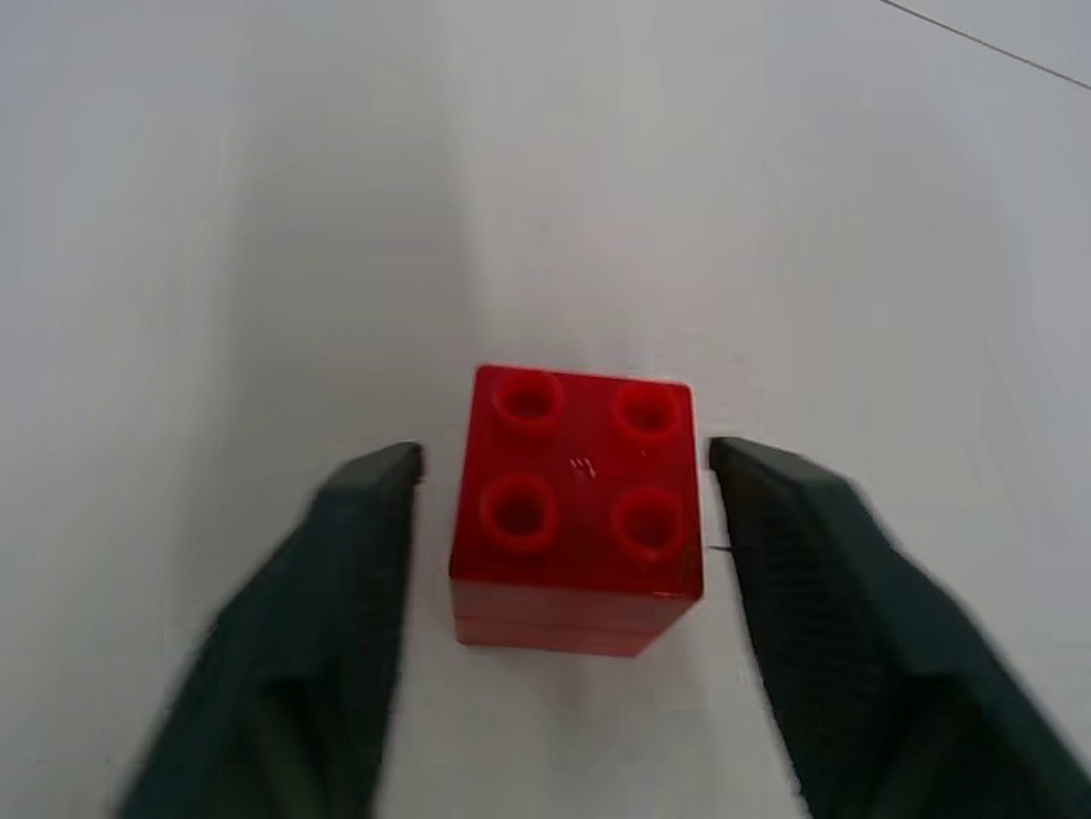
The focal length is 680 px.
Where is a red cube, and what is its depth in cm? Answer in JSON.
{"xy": [577, 507], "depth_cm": 8.8}
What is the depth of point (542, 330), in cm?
15.1
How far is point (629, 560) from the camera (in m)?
0.085
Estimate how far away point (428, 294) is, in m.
0.153
